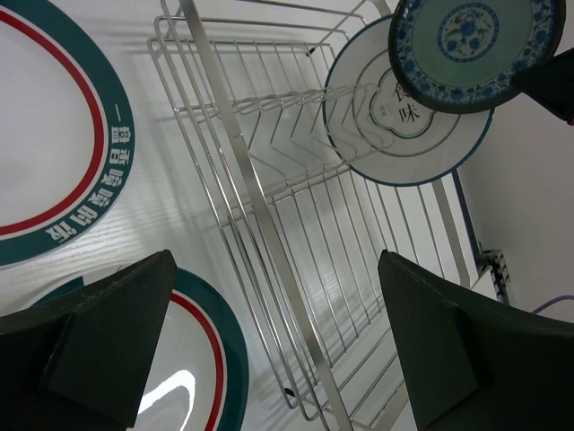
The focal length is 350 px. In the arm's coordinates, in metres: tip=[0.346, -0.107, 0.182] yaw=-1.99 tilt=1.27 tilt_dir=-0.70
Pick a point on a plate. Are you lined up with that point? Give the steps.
Plate: at (66, 147)
Where the gripper would land if lowered straight down: (131, 288)
Offset right in the picture ≈ -0.062 m
Offset up in the picture ≈ 0.096 m
Picture right, in the arm's axes = (cos(yaw), sin(yaw)) = (cos(-1.99), sin(-1.99)) = (-0.407, -0.913)
Picture up, in the arm's axes = (-sin(yaw), cos(yaw)) = (0.913, -0.407)
Move = offset right · picture right + offset up · picture up = -0.062 · (-0.407, -0.913) + 0.096 · (0.913, -0.407) = (0.113, 0.018) m
New position = tip + move = (0.346, -0.107) + (0.113, 0.018) = (0.459, -0.089) m
Distance to move = √(0.113² + 0.018²) = 0.114 m
Lined up (within 0.02 m)? 0.114 ≥ 0.02, so no
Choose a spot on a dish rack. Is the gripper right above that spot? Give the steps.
Dish rack: at (306, 226)
Where the gripper would land if lowered straight down: (131, 288)
Offset right in the picture ≈ 0.198 m
Offset up in the picture ≈ 0.084 m
Picture right, in the arm's axes = (cos(yaw), sin(yaw)) = (cos(-1.99), sin(-1.99)) = (-0.407, -0.913)
Picture up, in the arm's axes = (-sin(yaw), cos(yaw)) = (0.913, -0.407)
Move = offset right · picture right + offset up · picture up = 0.198 · (-0.407, -0.913) + 0.084 · (0.913, -0.407) = (-0.004, -0.215) m
New position = tip + move = (0.346, -0.107) + (-0.004, -0.215) = (0.342, -0.322) m
Distance to move = √((-0.004)² + (-0.215)²) = 0.215 m
Lined up (within 0.02 m)? 0.215 ≥ 0.02, so no
